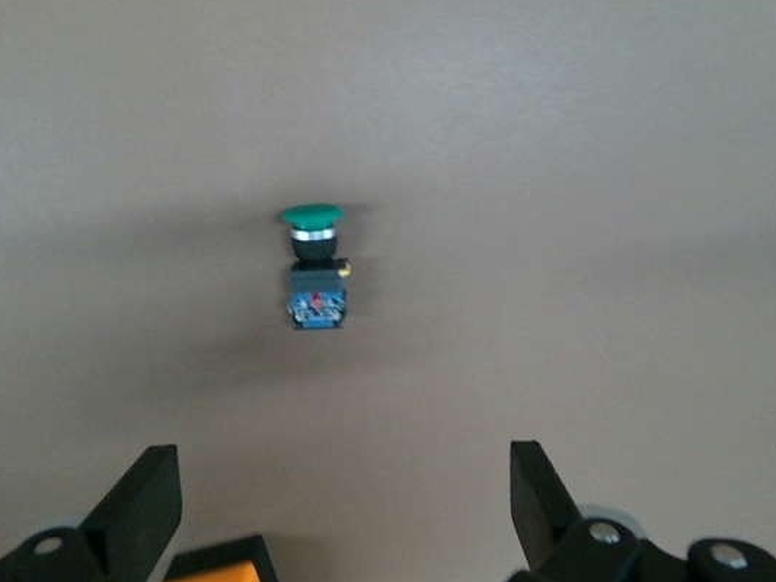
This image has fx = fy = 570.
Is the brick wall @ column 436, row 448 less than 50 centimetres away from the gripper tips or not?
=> not in frame
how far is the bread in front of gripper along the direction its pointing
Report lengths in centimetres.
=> not in view
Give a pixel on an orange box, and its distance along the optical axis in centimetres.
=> column 220, row 565, 39.9 centimetres
